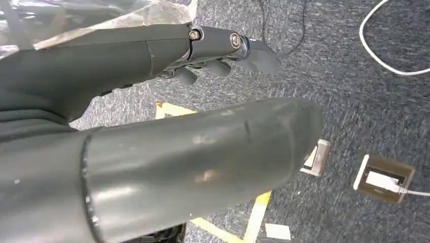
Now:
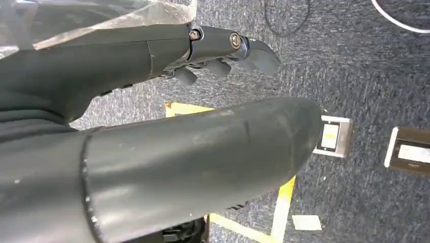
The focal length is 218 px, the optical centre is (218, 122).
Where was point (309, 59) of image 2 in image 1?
[297, 81]
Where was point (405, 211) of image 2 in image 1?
[365, 231]
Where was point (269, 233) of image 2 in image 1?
[241, 237]
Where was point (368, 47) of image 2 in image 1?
[352, 79]
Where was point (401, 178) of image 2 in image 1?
[366, 201]
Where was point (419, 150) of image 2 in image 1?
[384, 178]
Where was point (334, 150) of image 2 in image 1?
[310, 168]
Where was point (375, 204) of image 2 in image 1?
[340, 222]
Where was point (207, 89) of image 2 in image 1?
[198, 95]
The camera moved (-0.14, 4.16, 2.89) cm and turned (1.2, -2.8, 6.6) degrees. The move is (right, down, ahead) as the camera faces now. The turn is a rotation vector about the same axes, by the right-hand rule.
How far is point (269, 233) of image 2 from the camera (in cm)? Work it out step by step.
In image 1: (241, 237)
Lens distortion: small
With the camera's turn undone = (241, 237) rotated by (-1.2, 2.8, -6.6) degrees = (266, 240)
Disparity in y = 240 − 233 = 7 px, too small to triangulate
Depth by eye ≈ 82.0 cm
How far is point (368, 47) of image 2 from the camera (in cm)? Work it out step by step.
In image 1: (352, 79)
Lens distortion: small
With the camera's turn undone = (352, 79) rotated by (-1.2, 2.8, -6.6) degrees = (361, 66)
Disparity in y = 66 − 47 = 19 px
Pixels from centre = 66 − 122 = -56 px
Depth = (focal length × move down − pixels from centre × move ahead) / disparity = (218 × 4.16 − (-56) × 2.89) / 19 = (906.88 − (-161.84)) / 19 = 1068.72 / 19 = 56.2 cm
